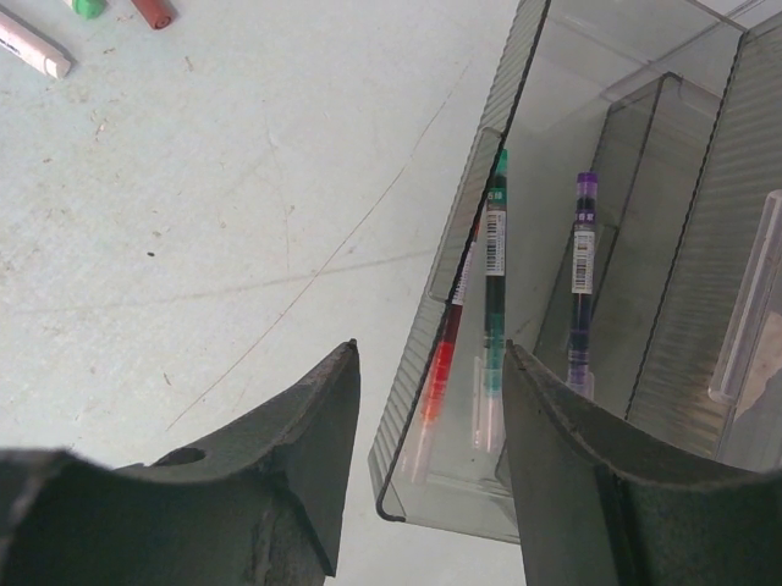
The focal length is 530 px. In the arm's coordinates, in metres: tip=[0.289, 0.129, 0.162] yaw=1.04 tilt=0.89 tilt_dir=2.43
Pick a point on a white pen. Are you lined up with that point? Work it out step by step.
White pen: at (1, 23)
Where the gripper would land if lowered straight down: (371, 318)
Gap right in the image ~ -0.175 m
Gap up in the image ~ 0.142 m
Image right, in the arm's axes = (cos(yaw), sin(yaw)) = (cos(1.04), sin(1.04)) = (0.506, 0.862)
Image up, in the arm's axes = (-sin(yaw), cos(yaw)) = (-0.862, 0.506)
Move = gap right * image right + gap up * image up = -0.175 * (0.506, 0.862) + 0.142 * (-0.862, 0.506) = (-0.211, -0.079) m
New position = tip + move = (0.289, 0.129) + (-0.211, -0.079) = (0.078, 0.050) m
Length of the move = sqrt((-0.211)**2 + (-0.079)**2) = 0.225 m
Lined up (within 0.02 m)? 0.225 >= 0.02, so no
